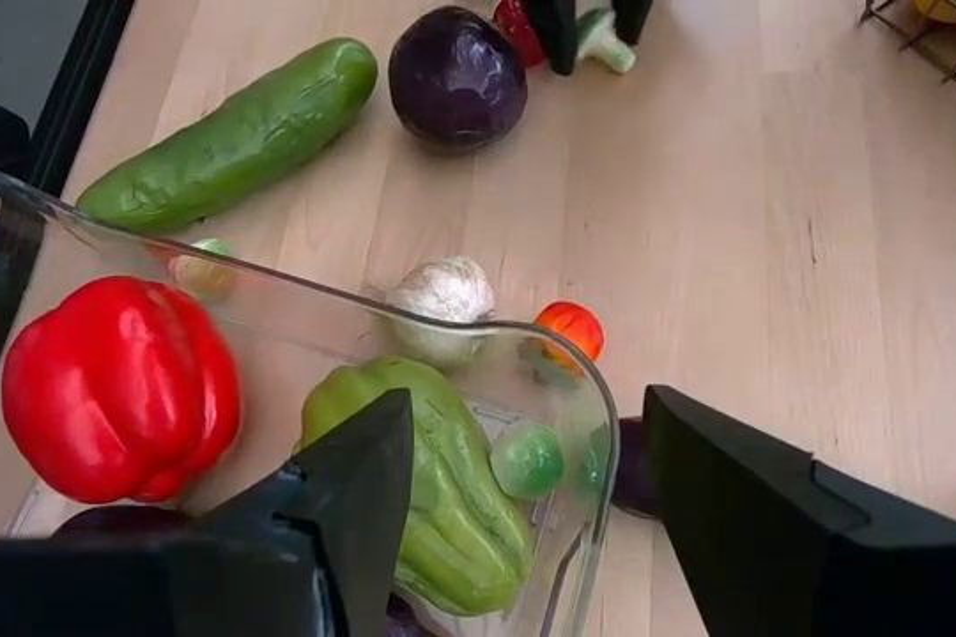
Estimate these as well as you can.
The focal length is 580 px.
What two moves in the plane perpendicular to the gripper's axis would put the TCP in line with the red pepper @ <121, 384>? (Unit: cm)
The in-plane displacement from the gripper axis to the red pepper @ <121, 384> amounts to 13.6 cm to the left and 4.0 cm down.
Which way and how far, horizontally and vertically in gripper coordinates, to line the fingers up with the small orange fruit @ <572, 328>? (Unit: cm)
In the tool frame, pointing the fingers straight at the small orange fruit @ <572, 328> calls for a shift of 3.2 cm to the right and 3.1 cm down.
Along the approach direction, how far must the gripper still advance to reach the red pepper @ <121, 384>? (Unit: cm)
The red pepper @ <121, 384> lies ahead of the gripper tips, along the gripper axis, by 9.0 cm.
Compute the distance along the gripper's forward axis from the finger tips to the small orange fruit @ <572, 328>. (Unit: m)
The axial distance from the jaws to the small orange fruit @ <572, 328> is 0.124 m.
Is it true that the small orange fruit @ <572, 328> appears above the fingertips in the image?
Yes.
